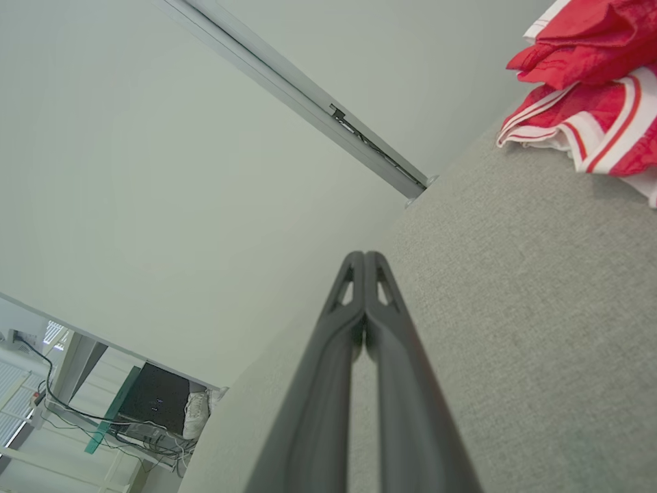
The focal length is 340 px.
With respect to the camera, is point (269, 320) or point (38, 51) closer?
point (38, 51)

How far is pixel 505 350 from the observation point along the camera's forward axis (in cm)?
19.2

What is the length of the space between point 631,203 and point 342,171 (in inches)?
23.06

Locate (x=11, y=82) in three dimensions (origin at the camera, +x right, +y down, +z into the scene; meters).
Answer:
(-0.621, -0.321, 0.689)

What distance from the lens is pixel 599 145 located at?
0.566 feet

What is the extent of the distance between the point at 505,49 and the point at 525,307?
1.833 ft

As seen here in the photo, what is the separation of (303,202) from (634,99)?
64.8 cm

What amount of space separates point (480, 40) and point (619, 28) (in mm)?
463

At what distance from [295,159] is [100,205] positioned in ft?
1.611

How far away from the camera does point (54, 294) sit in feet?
3.413

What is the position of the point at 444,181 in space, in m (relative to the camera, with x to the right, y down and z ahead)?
(0.142, -0.082, 0.398)

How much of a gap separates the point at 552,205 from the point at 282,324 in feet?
2.957

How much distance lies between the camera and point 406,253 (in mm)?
358

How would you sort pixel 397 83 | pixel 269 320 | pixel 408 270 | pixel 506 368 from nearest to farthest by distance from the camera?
1. pixel 506 368
2. pixel 408 270
3. pixel 397 83
4. pixel 269 320

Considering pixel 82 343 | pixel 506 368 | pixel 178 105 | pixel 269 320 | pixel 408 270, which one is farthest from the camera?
pixel 82 343

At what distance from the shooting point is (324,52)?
0.593 m

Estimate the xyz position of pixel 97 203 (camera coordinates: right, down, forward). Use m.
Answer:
(-0.539, -0.101, 0.835)

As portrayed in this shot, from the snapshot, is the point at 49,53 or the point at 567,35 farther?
the point at 49,53

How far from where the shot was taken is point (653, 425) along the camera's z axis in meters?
0.117

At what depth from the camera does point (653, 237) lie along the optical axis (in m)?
0.150

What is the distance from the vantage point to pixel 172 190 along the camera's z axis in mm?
793

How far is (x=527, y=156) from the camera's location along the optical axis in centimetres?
27.2

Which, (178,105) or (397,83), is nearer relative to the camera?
(397,83)
